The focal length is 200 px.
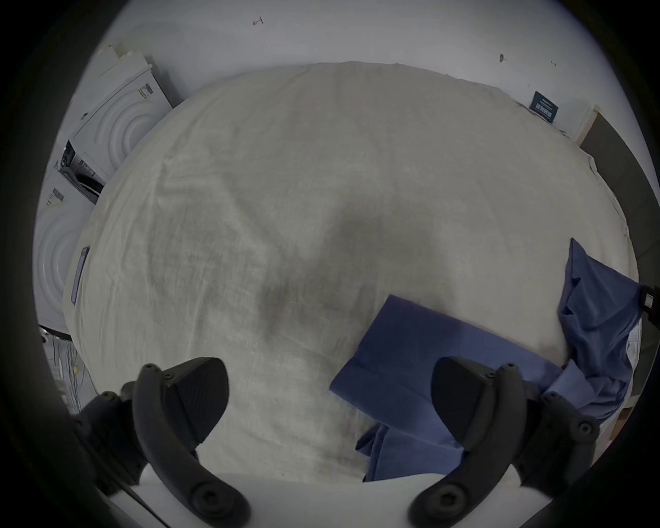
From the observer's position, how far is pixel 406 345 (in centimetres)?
12.9

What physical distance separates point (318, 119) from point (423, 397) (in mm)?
355

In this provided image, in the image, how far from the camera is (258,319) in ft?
0.485

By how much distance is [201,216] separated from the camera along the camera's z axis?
19.4cm

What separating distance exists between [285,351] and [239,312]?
0.052 meters

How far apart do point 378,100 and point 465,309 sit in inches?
13.99

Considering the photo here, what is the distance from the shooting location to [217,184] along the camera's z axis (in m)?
0.210

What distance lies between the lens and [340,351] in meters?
0.134

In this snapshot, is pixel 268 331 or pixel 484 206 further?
pixel 484 206

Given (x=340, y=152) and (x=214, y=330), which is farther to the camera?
(x=340, y=152)

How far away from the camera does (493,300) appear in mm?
133

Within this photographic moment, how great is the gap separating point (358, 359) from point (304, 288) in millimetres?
68

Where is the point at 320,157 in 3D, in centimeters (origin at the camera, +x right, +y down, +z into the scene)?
(-1.2, -12.5, 20.4)

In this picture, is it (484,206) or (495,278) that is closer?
(495,278)

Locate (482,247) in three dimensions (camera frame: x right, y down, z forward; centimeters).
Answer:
(14.6, -1.7, 15.0)

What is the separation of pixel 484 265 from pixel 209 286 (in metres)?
0.259

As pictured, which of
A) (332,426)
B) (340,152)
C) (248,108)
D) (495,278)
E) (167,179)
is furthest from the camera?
(248,108)

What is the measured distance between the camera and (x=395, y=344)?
0.428ft

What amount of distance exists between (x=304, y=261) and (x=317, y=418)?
0.417 feet

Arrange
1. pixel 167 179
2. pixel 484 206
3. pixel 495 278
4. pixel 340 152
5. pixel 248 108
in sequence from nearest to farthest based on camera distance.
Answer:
pixel 495 278, pixel 484 206, pixel 340 152, pixel 167 179, pixel 248 108

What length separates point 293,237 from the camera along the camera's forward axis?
17.0 centimetres

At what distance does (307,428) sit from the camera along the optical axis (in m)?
0.114

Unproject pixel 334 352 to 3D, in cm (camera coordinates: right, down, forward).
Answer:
(0.3, 6.5, 13.4)
